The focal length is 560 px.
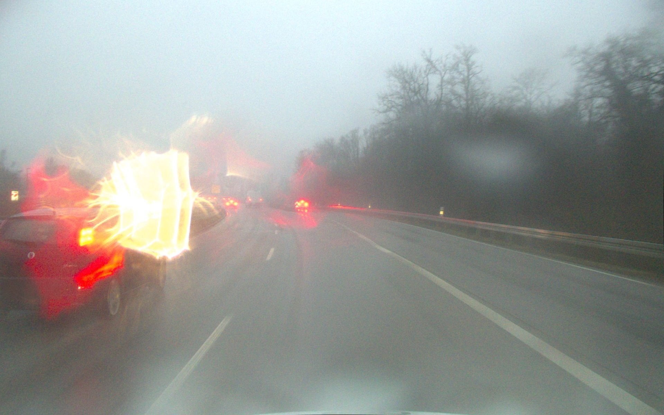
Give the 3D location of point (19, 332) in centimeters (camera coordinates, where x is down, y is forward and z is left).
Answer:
(120, 548, 313)

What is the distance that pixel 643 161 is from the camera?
20.2 meters

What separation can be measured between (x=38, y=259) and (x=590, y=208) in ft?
78.5

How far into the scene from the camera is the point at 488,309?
8.22 meters

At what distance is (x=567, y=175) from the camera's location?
89.0 ft

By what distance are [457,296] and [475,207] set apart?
1148 inches

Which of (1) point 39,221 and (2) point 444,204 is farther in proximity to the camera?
(2) point 444,204

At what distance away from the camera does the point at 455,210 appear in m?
33.5

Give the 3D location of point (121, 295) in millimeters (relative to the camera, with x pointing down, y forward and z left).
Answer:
(1250, 7986, 3091)

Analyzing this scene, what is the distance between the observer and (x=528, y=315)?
24.8 ft

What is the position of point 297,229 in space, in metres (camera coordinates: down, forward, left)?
(3.20, 73.90, 5.33)

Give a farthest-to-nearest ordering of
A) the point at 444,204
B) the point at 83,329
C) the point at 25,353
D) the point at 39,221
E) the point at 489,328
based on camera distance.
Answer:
the point at 444,204, the point at 489,328, the point at 83,329, the point at 39,221, the point at 25,353

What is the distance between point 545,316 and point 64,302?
244 inches

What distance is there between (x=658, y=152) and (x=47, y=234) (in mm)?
20176

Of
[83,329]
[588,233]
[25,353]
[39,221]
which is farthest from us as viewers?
[588,233]

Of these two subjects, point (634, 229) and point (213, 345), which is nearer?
point (213, 345)

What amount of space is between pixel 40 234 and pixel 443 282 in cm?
732

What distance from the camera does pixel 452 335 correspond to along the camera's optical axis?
263 inches

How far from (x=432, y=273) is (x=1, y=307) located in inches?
346

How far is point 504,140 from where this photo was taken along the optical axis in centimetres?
3460

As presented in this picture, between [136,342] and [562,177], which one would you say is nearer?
[136,342]

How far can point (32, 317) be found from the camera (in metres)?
5.59

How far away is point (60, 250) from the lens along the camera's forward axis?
19.1ft
